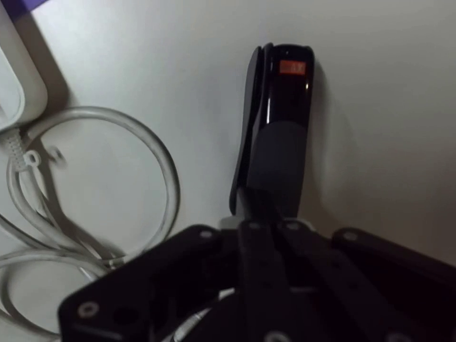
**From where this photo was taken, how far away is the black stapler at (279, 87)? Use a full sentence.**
The scene depth at the black stapler at (279, 87) is 20.6 centimetres.

